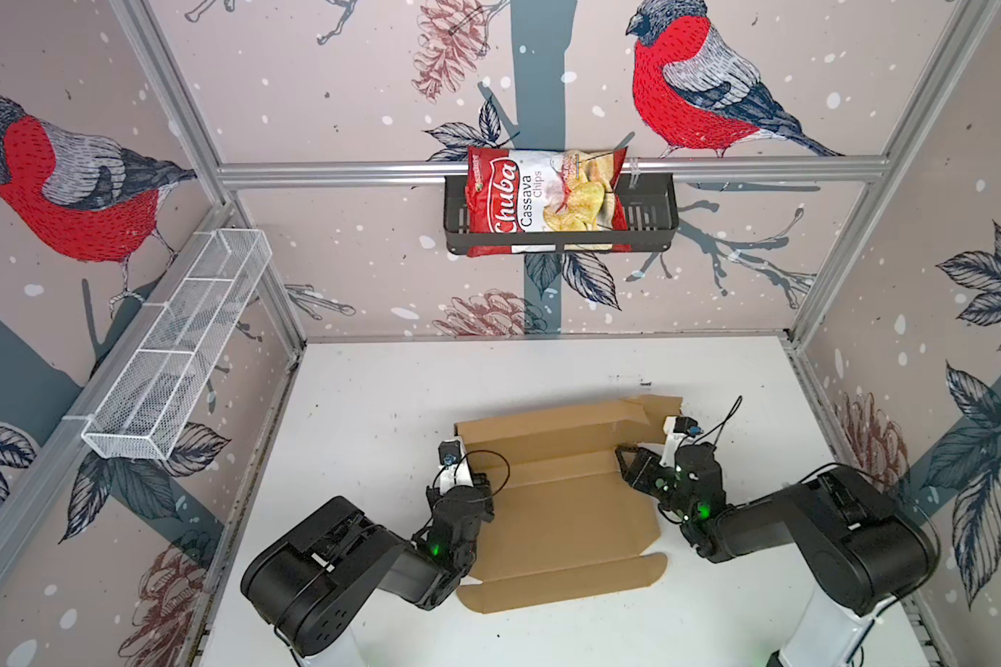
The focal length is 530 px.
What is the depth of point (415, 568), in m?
0.622
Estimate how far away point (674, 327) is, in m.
1.263
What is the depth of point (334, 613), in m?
0.467
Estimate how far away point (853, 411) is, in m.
1.082
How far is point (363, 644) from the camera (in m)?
0.823
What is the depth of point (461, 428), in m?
0.858
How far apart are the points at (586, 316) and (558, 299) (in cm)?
7.9
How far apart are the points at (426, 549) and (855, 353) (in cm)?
95.8
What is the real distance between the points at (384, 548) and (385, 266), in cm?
76.6
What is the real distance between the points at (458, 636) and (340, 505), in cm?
40.0
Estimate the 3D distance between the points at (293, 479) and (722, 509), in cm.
76.5
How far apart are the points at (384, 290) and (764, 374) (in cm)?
87.1
